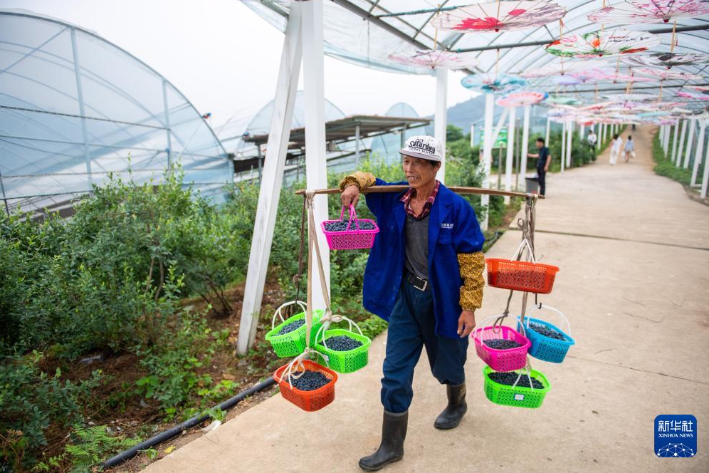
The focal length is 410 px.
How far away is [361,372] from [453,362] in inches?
48.6

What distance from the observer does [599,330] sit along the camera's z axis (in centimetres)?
432

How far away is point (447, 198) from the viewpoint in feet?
7.65

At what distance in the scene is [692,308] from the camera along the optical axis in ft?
16.0

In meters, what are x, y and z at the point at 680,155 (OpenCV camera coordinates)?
(15.68, -3.88, 19.92)

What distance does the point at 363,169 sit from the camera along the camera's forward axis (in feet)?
28.7

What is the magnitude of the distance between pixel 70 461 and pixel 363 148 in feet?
59.4

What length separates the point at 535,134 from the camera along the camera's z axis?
2817 centimetres

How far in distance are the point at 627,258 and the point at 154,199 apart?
7.11m

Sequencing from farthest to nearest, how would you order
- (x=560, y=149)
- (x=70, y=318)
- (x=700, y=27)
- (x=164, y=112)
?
(x=560, y=149)
(x=164, y=112)
(x=700, y=27)
(x=70, y=318)

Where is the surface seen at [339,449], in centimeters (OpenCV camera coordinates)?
(-10, 134, 261)

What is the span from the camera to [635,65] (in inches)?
353

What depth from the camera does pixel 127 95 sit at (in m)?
8.16

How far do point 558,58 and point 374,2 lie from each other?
6320 millimetres

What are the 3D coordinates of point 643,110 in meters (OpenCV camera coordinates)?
(8.12, -3.56, 11.66)

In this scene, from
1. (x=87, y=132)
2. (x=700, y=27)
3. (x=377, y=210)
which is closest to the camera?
(x=377, y=210)

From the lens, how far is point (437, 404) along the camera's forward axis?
3079mm

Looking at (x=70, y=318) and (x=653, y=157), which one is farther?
(x=653, y=157)

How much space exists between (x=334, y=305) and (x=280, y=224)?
1.24m

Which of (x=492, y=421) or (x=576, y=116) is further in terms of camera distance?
(x=576, y=116)

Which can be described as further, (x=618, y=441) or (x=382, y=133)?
(x=382, y=133)

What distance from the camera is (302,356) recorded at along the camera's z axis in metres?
2.36

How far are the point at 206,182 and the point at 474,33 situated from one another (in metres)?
7.28
